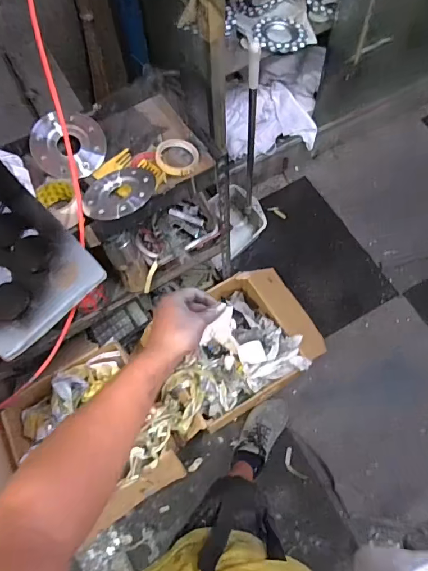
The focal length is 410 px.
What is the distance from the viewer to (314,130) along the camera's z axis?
1.554 m

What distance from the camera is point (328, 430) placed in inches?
52.16

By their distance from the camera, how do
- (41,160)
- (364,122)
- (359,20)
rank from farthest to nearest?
(364,122) → (359,20) → (41,160)

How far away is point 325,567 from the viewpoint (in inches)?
45.81

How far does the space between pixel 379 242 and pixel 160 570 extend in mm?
1350

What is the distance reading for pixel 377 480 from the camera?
1.257 m

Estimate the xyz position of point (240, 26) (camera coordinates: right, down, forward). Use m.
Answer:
(0.080, -0.789, 1.252)

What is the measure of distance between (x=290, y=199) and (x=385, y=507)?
1.082 m

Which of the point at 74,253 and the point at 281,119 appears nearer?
the point at 74,253

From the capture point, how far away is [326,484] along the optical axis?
1.251 meters

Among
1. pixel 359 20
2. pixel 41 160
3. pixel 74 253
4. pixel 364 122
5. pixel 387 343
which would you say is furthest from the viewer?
pixel 364 122

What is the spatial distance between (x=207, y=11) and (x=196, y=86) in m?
0.307

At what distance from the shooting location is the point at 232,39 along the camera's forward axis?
1227 millimetres

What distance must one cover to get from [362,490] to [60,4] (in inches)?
67.97

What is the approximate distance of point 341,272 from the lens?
151.0 centimetres

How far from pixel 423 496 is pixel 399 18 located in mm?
1471

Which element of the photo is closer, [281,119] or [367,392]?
[367,392]

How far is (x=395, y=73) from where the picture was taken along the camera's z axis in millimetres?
1472

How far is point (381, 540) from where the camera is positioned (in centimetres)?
118.0

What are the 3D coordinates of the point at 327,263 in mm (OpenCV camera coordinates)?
(419, -82, 1525)

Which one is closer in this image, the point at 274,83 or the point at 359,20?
the point at 359,20

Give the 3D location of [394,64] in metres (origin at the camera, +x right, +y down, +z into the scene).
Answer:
(0.631, -0.776, 1.448)

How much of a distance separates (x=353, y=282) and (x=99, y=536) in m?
1.178
